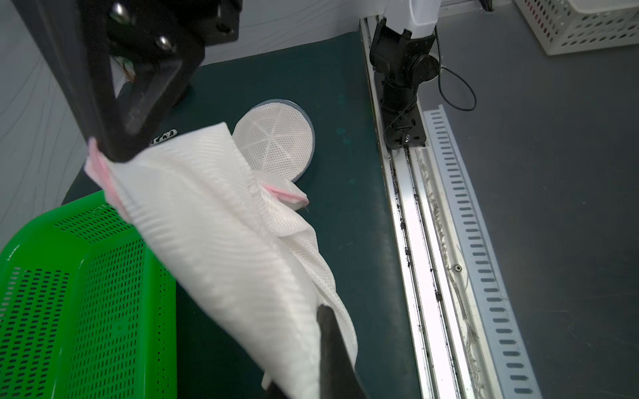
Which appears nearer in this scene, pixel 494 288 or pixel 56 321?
pixel 494 288

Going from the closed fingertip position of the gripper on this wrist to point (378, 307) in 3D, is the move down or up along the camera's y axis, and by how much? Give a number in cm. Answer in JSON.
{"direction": "down", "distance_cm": 10.1}

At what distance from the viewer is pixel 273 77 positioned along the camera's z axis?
570 mm

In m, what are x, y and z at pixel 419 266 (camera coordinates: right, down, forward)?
(0.152, 0.102, 0.329)

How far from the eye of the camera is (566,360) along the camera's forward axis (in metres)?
0.26

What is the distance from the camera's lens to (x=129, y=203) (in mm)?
76

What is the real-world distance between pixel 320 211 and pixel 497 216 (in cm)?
27.0

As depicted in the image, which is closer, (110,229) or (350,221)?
(350,221)

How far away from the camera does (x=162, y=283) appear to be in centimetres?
32.3

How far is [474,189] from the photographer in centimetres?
35.9

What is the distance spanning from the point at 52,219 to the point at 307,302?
0.52 metres

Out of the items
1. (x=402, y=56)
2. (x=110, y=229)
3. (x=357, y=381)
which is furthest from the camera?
(x=110, y=229)

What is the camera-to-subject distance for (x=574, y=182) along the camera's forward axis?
0.34 m

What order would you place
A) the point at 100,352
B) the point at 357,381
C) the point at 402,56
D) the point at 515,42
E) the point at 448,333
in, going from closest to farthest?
1. the point at 357,381
2. the point at 448,333
3. the point at 402,56
4. the point at 100,352
5. the point at 515,42

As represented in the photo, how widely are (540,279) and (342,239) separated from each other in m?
0.27

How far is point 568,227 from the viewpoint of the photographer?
1.031 ft

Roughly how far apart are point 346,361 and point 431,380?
302 millimetres

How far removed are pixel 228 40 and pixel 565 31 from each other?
0.60 m

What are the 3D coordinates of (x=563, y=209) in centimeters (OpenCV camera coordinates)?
(36.0, 2.3, 32.5)

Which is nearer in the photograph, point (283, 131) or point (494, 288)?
point (494, 288)

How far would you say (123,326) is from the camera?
1.171 feet

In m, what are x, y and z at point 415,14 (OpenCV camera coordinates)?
(0.129, -0.216, 0.289)

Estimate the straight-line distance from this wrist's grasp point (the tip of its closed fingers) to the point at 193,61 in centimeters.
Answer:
13.3

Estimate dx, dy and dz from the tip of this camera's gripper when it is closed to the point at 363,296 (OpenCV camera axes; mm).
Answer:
(69, 91, 230)

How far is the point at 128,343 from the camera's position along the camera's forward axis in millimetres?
344

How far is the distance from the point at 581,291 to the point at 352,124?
0.40m

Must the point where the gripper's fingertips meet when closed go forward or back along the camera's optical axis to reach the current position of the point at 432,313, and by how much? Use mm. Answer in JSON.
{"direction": "forward", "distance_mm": 207}
